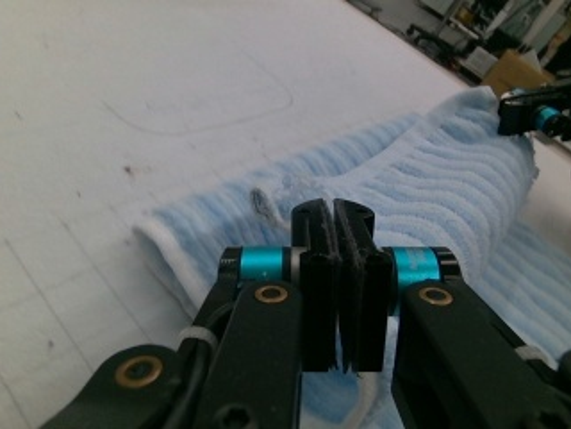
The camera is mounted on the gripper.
Q: What distance separates the spot at (57,74) from the camera?
A: Around 0.216 m
Q: Could you tell me how far apart the spot at (134,358) and the spot at (518,72) really are?
A: Around 3.212 m
Q: I'd like the distance from the camera to the spot at (323,95).
A: Around 0.331 m
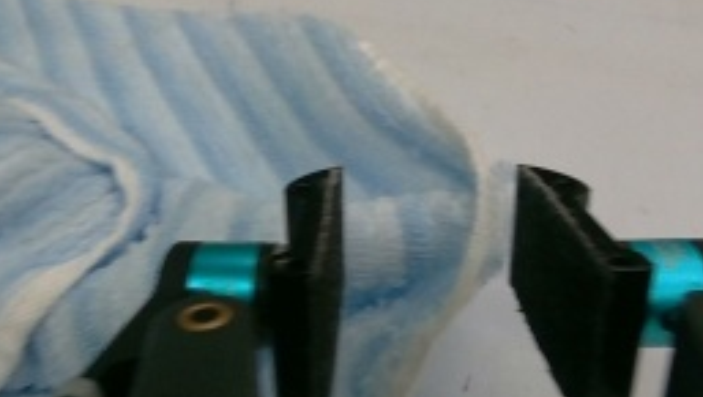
Q: What distance separates the spot at (195,225) from the camera?
A: Around 0.151 m
Q: Could you tell me how far apart the spot at (570,340) and the spot at (411,253) really are?
A: Around 0.039 m
Q: I'd like the distance from the camera to the spot at (428,88).
A: Around 0.217 m
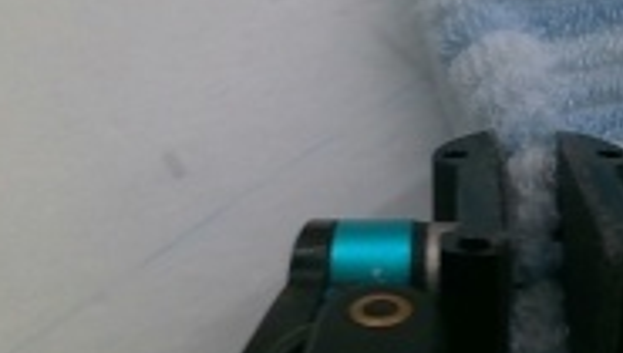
Q: What distance separates the spot at (65,119) from the camera?
A: Around 0.134 m
Q: Could you tell me how far apart the spot at (247,280) and the spot at (129,173) really are?
A: Around 0.028 m
Q: I'd like the distance from the camera to the spot at (89,15).
A: Around 0.145 m
